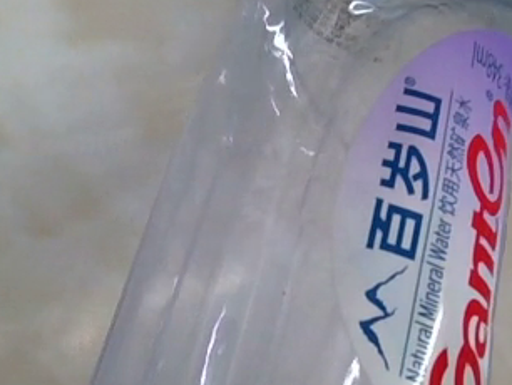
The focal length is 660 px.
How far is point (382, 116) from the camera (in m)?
0.084
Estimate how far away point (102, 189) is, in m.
0.166
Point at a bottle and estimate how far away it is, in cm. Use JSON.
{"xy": [295, 357], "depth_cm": 7.2}
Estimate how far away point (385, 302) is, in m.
0.075
